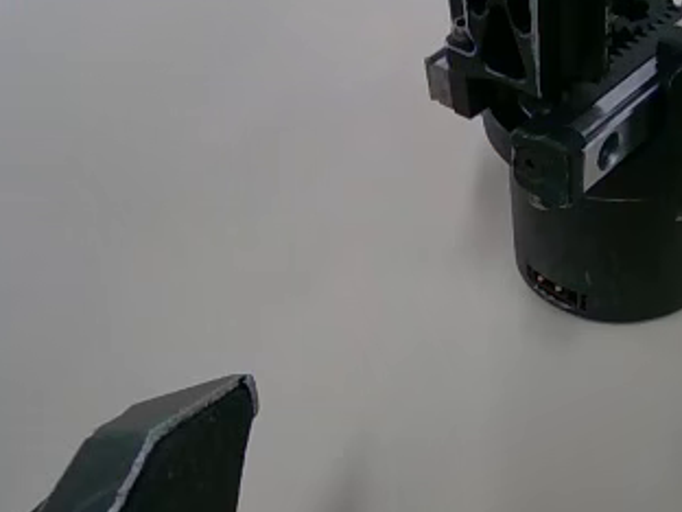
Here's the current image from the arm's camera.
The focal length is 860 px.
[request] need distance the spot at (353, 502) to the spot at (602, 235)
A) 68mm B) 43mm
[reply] A
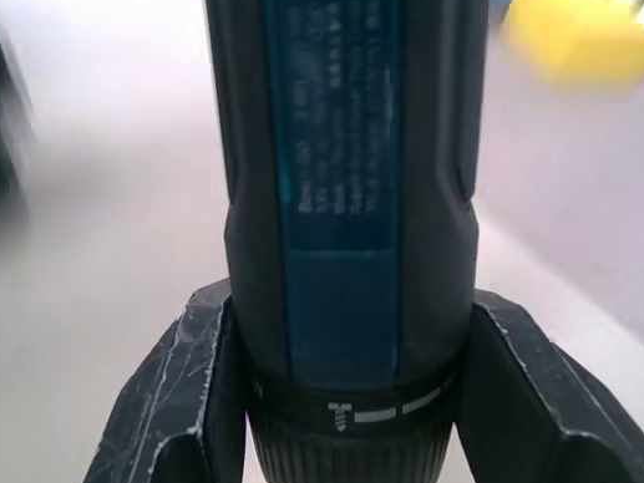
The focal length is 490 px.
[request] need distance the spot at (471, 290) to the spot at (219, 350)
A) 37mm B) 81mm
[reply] A
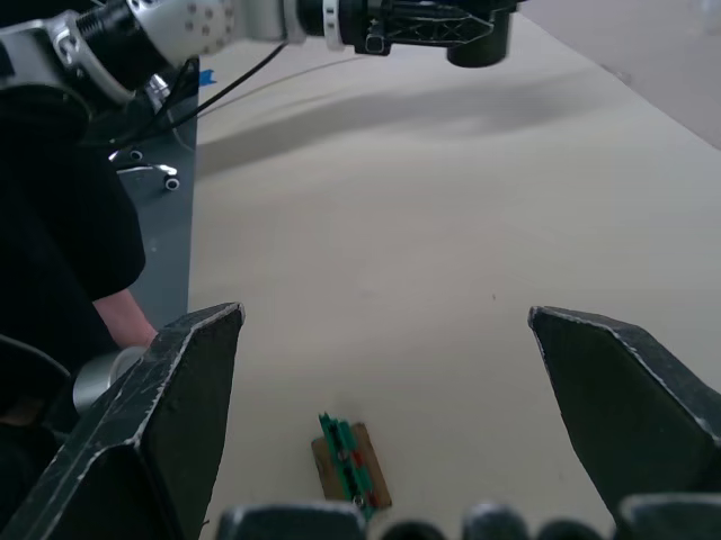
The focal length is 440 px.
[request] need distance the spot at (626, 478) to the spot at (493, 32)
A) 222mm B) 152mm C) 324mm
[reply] C
